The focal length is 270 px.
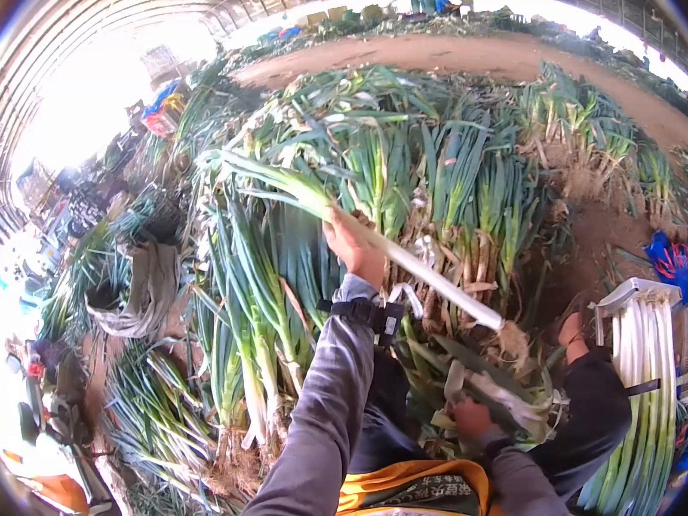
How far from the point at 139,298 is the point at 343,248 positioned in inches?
44.68

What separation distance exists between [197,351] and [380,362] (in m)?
0.99

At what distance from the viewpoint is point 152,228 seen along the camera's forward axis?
1.31 metres

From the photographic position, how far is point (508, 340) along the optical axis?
368 millimetres

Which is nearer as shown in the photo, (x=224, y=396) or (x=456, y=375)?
(x=456, y=375)

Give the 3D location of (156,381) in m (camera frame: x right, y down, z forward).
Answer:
(-0.929, 0.608, 0.957)

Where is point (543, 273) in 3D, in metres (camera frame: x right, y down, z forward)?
(0.717, 0.058, 0.751)

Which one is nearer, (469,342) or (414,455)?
(414,455)

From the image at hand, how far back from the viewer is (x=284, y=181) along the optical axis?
0.53 meters

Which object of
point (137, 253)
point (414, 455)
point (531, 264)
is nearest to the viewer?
point (414, 455)

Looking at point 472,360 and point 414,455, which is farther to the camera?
point 472,360

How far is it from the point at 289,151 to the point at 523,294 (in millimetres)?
1095

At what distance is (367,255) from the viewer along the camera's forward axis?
416 millimetres

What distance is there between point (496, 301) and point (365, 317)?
570mm

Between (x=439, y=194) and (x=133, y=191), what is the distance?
3.12m

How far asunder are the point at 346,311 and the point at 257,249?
558 mm

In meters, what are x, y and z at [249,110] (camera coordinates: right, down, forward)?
(-0.754, -1.165, 1.765)

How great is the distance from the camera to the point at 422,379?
67.6 centimetres

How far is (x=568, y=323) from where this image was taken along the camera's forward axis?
0.59m

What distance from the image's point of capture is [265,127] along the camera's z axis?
1149mm

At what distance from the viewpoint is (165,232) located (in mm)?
1447

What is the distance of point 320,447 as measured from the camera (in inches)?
9.97

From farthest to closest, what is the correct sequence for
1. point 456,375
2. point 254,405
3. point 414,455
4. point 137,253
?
point 137,253
point 254,405
point 456,375
point 414,455
